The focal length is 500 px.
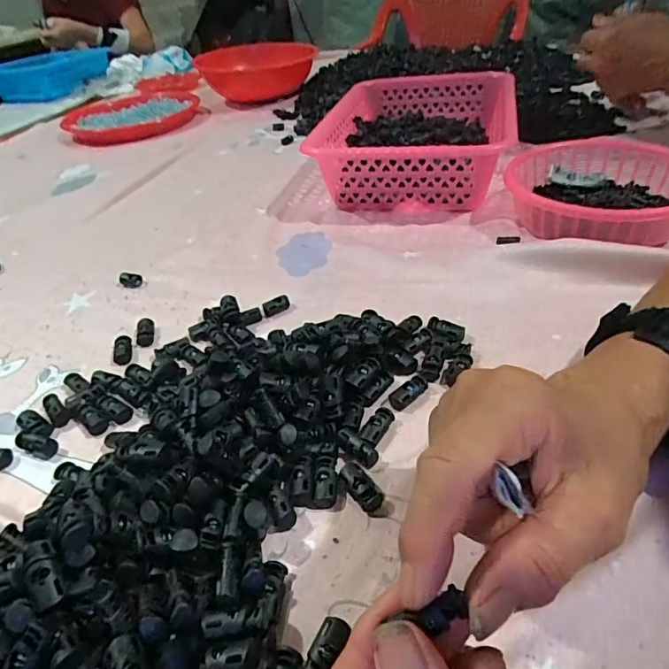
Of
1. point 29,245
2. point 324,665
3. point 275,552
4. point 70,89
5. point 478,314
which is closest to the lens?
point 324,665

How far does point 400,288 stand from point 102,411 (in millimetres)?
247

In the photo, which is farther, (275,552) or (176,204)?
(176,204)

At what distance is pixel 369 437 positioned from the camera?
296 mm

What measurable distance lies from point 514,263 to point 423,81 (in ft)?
1.303

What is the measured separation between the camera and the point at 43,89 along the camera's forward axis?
3.788 ft

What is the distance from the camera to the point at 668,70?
519mm

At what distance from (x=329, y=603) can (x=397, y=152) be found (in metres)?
0.391

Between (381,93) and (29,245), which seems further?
(381,93)

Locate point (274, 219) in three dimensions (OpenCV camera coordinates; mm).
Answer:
(-66, -126, 548)

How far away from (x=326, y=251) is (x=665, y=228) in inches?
11.27

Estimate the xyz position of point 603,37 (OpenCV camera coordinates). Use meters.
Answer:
(0.296, -0.326, 0.546)

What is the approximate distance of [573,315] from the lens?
0.373 metres

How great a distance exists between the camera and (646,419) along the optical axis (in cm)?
21.7

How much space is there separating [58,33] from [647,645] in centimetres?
166.4

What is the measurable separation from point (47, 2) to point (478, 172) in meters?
1.548

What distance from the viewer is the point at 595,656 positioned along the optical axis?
0.676 feet

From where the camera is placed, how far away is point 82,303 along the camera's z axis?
45.5cm

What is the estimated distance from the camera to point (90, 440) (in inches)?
12.80

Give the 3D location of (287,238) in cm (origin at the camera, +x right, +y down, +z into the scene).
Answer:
(-4.9, -10.0, 51.6)

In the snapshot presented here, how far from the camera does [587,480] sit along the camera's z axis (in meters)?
0.180

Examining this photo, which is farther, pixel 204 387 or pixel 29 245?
pixel 29 245

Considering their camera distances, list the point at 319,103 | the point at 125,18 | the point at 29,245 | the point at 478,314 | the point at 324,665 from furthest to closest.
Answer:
1. the point at 125,18
2. the point at 319,103
3. the point at 29,245
4. the point at 478,314
5. the point at 324,665
